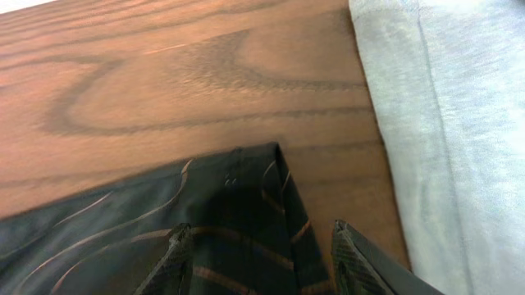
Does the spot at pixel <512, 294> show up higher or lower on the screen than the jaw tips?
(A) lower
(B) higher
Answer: (A) lower
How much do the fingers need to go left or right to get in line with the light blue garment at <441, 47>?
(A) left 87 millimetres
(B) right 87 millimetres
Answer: (B) right 87 millimetres
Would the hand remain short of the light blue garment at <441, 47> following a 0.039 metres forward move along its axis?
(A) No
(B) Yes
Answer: (B) Yes
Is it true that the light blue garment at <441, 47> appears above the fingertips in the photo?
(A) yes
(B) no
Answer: (A) yes
